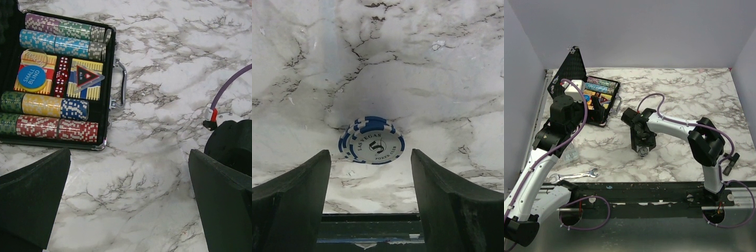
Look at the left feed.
A straight line from the point at column 135, row 235 to the open black case at column 109, row 78 would be 12.6in long.
The camera is separated from the open black case at column 109, row 78 by 17.6in.
Judging by eye, the point at column 58, row 8 is 20.6in from the camera.
The distance from the camera to the point at column 135, row 235 is 15.0in.
